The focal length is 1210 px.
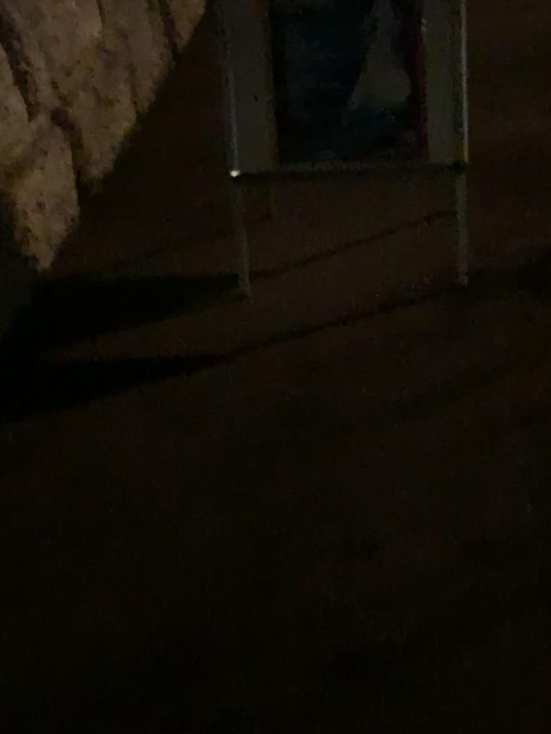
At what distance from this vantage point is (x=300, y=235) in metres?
3.69

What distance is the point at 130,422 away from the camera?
284 cm

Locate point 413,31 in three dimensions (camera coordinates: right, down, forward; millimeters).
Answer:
(356, -870, 3062)

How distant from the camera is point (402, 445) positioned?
2.63m

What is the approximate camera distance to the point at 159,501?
2.53 m

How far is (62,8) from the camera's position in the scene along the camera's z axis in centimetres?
392

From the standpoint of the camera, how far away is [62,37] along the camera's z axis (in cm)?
390

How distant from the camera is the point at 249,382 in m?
2.94

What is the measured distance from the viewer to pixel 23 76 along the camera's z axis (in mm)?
3516

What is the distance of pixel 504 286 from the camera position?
327 centimetres

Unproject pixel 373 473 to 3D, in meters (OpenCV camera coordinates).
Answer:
(0.21, 0.22, 2.54)

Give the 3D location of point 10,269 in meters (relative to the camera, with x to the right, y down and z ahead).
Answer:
(-0.70, -0.26, 3.27)
